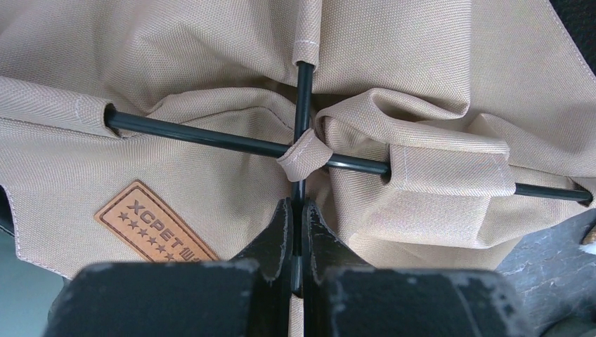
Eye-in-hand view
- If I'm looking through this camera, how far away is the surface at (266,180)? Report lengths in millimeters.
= 159
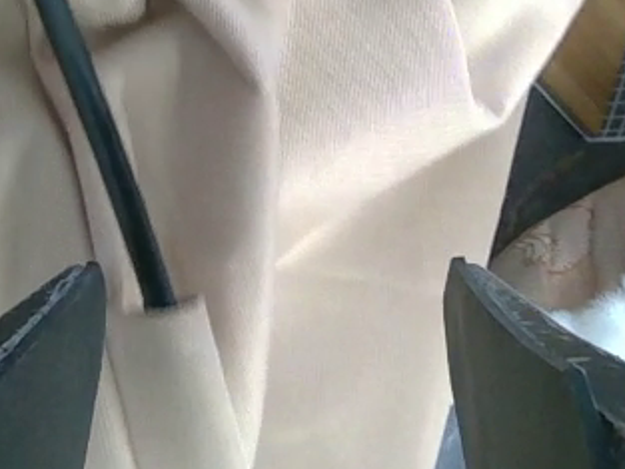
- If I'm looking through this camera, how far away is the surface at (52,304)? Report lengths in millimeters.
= 119
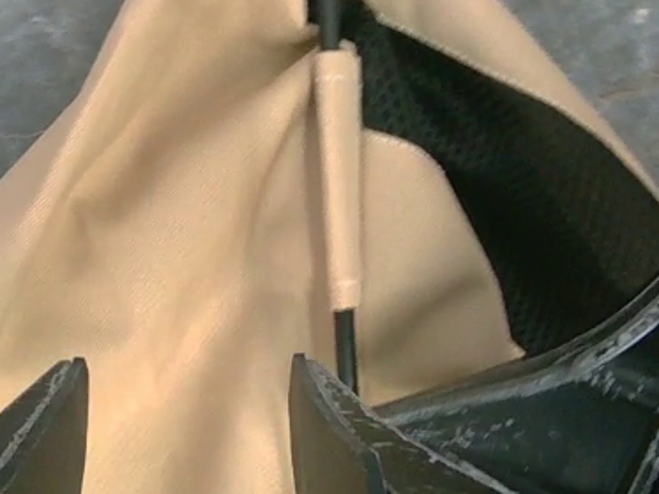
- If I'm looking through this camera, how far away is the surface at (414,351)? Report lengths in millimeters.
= 256
